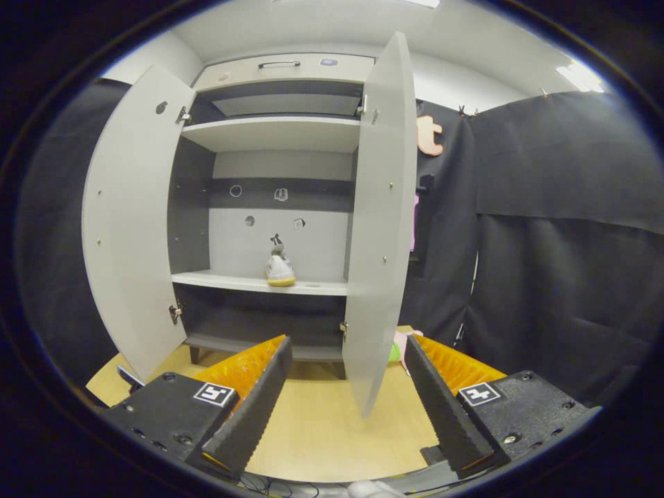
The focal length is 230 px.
What's the distance between the spot at pixel <498, 192> and the spot at pixel <227, 268>? Use cm. Number only. -> 126.0
Give me the range from the camera to the spot at pixel <527, 261>. Use cm. Number only. -> 70.2
Where along the depth axis is the spot at pixel <534, 271>, counting from the camera? Use cm. Number only. -> 66.3
The spot at pixel <338, 355> — depth? Use cm. Number only. -> 52.9
Work out how far the spot at pixel <463, 301> is from the spot at pixel <484, 377>. Use cm. Number only. -> 125.0
